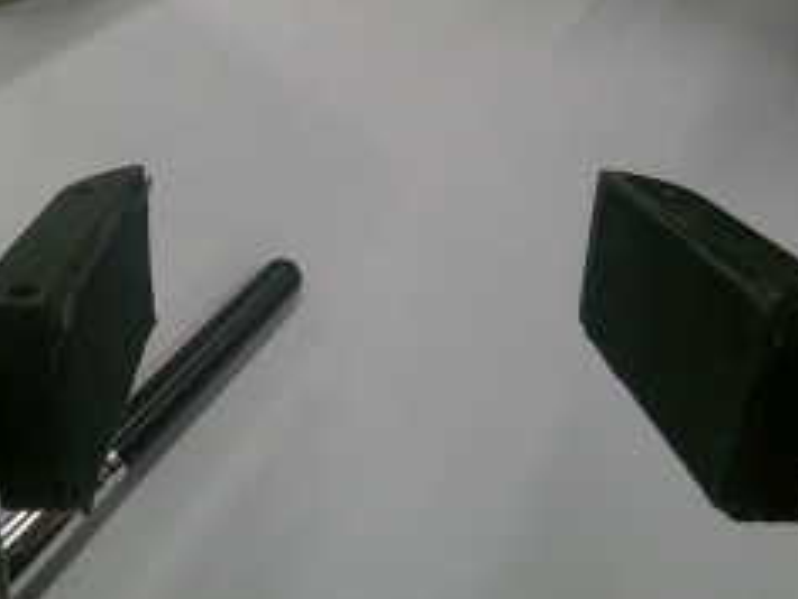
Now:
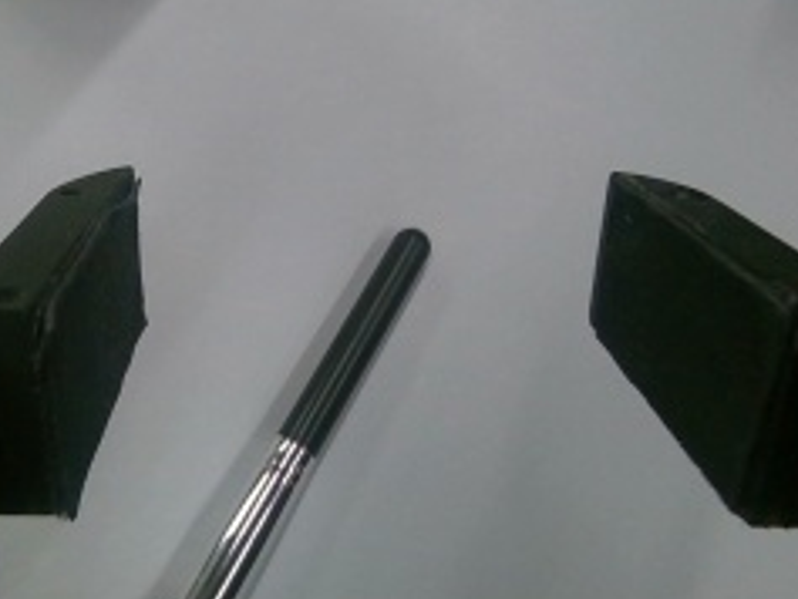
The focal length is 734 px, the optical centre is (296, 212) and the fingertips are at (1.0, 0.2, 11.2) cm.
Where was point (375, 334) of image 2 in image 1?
[220, 356]
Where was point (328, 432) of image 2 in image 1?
[147, 446]
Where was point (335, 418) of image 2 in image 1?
[156, 435]
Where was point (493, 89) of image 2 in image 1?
[391, 157]
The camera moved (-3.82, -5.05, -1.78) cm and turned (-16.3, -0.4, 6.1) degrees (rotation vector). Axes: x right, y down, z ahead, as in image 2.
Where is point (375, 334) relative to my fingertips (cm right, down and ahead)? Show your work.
In image 1: (220, 356)
Lens distortion: small
Without the rotation = (220, 356) rotated by (16.3, 0.4, -6.1) degrees = (231, 152)
Disparity in y = 152 − 334 = -182 px
Pixels from centre = 152 − 212 = -60 px
Depth = (focal length × move down − pixels from centre × move ahead) ÷ disparity = (734 × (-5.05) − (-60) × (-1.78)) ÷ (-182) = (-3706.7 − 106.8) ÷ (-182) = -3813.5 ÷ (-182) = 21.0 cm
Right of the camera = (x − centre x) × depth ÷ focal length = (375 − 296) × 21.0 ÷ 734 = 2.3 cm
Down from the camera = (y − centre y) × depth ÷ focal length = (334 − 212) × 21.0 ÷ 734 = 3.5 cm
From the fingertips = (right, down, depth) − fingertips = (2.3, 3.5, 21.0) − (1.0, 0.2, 11.2) = (1.3, 3.3, 9.8) cm
Would the fingertips close on that exact spot? no
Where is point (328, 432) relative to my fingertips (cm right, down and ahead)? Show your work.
In image 1: (147, 446)
Lens distortion: small
Without the rotation = (147, 446) rotated by (16.3, 0.4, -6.1) degrees = (173, 243)
Disparity in y = 243 − 432 = -189 px
Pixels from centre = 243 − 212 = 31 px
Depth = (focal length × move down − pixels from centre × move ahead) ÷ disparity = (734 × (-5.05) − 31 × (-1.78)) ÷ (-189) = (-3706.7 − (-55.18)) ÷ (-189) = -3651.52 ÷ (-189) = 19.3 cm
Right of the camera = (x − centre x) × depth ÷ focal length = (328 − 296) × 19.3 ÷ 734 = 0.8 cm
Down from the camera = (y − centre y) × depth ÷ focal length = (432 − 212) × 19.3 ÷ 734 = 5.8 cm
From the fingertips = (right, down, depth) − fingertips = (0.8, 5.8, 19.3) − (1.0, 0.2, 11.2) = (-0.2, 5.6, 8.1) cm
Would the fingertips close on that exact spot? no
